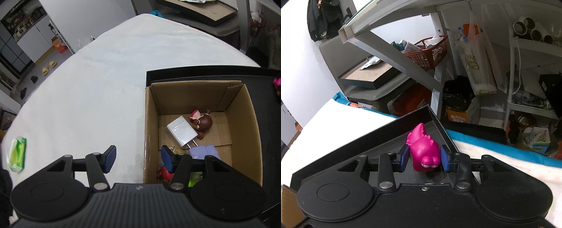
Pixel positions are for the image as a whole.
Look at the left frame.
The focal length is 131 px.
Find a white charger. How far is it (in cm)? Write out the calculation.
Pixel: (181, 133)
Endpoints: (173, 137), (190, 124)
Apparent size = √((190 - 173)² + (137 - 124)²) = 21 px
Real size ≈ 3.5 cm
Distance from the camera = focal length × real size / apparent size = 131 × 3.5 / 21 = 21.8 cm
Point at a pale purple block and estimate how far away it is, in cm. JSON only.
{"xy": [205, 151], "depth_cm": 16.4}
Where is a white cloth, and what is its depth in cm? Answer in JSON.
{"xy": [97, 79], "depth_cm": 36.2}
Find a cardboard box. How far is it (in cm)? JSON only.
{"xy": [246, 112], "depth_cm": 14.0}
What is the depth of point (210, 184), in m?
0.055
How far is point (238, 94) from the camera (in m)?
0.156
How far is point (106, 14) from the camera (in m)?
1.084
